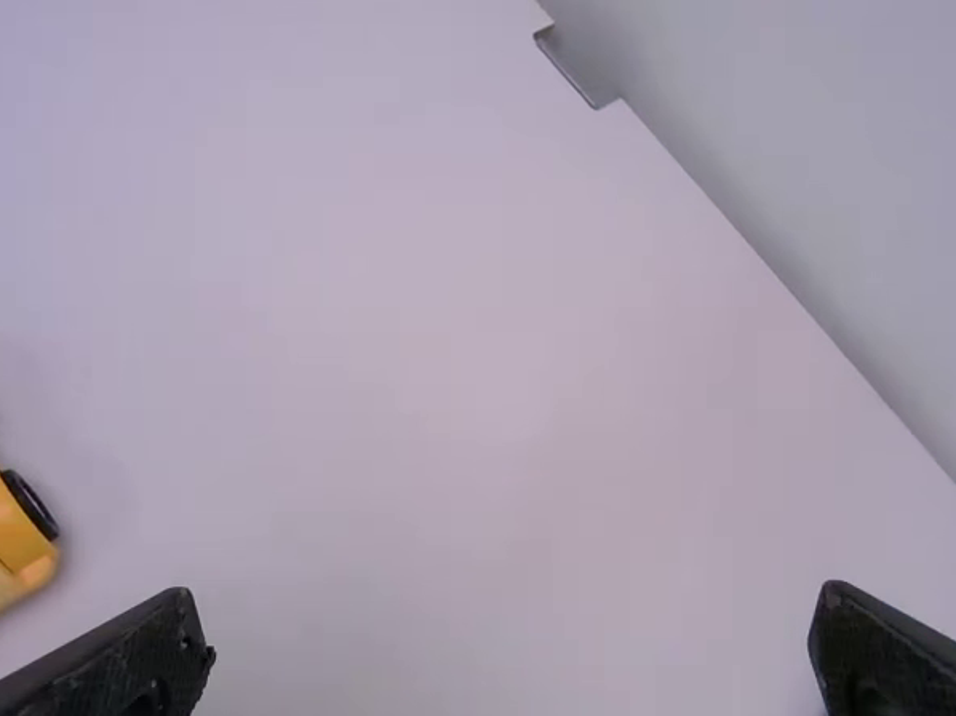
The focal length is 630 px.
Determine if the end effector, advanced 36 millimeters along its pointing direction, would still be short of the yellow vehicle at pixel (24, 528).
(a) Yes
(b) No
a
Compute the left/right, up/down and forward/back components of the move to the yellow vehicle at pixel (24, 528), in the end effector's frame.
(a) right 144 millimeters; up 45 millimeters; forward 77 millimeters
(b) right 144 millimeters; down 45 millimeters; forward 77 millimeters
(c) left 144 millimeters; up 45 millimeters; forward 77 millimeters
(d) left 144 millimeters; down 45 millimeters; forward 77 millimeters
d
